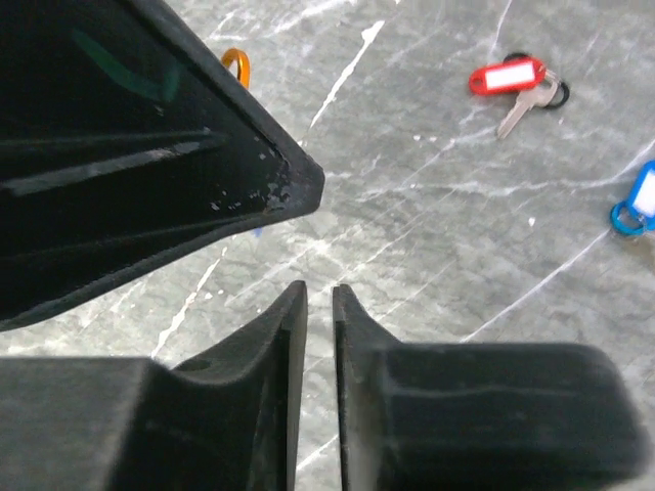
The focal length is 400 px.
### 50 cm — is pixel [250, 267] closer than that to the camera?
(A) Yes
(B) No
A

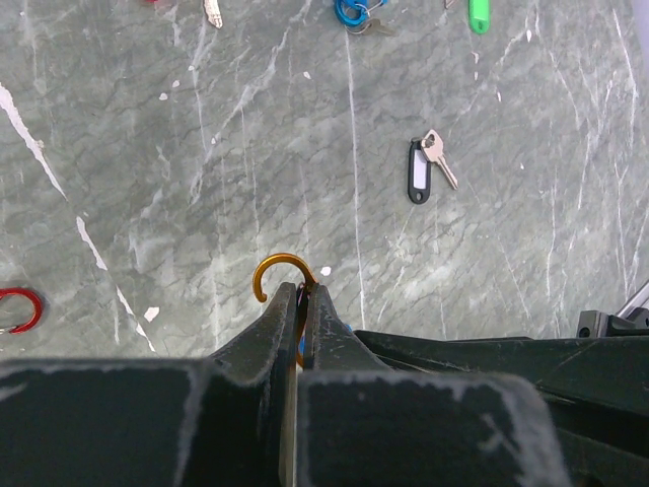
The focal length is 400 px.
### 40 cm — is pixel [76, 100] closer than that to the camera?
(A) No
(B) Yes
B

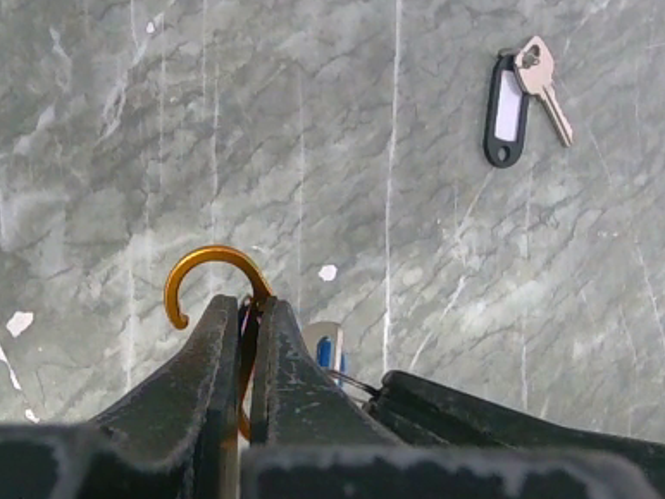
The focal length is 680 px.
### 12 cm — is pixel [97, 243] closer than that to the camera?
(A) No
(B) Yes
A

